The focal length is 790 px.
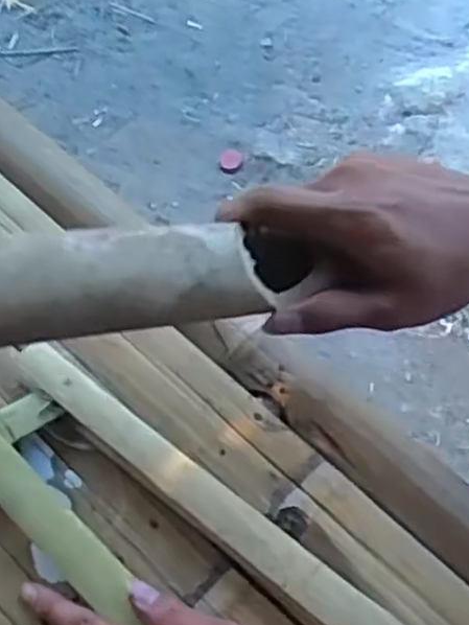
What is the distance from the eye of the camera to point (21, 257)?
0.286 meters

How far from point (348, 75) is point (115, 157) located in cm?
46.2

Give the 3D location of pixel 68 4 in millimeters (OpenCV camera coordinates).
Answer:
(-327, -605, 1563)

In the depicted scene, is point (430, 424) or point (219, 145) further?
point (219, 145)

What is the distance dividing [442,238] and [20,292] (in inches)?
7.67

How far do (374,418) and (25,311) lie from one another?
10.15 inches

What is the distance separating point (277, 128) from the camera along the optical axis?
1420mm

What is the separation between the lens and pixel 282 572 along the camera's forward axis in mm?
408

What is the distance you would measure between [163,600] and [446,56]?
1.335m

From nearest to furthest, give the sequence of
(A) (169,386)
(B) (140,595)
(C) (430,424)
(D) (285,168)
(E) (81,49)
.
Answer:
(B) (140,595) → (A) (169,386) → (C) (430,424) → (D) (285,168) → (E) (81,49)

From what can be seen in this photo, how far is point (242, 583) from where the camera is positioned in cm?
43.1

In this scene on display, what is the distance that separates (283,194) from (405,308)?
0.079 metres

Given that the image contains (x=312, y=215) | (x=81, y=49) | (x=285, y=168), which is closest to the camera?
(x=312, y=215)

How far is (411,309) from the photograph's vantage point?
37.8 centimetres

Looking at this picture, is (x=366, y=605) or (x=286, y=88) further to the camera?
(x=286, y=88)

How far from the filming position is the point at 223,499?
43.5 cm

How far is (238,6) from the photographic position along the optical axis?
1.547 m

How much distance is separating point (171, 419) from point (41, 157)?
22.6 centimetres

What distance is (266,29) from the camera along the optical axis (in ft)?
5.007

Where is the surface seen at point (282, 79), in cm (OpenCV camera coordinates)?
(8.8, -42.7, 147.6)

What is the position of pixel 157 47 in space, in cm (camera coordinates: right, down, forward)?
(-14.7, -50.1, 150.9)

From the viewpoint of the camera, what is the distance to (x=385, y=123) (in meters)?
1.425

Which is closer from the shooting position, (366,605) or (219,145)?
(366,605)
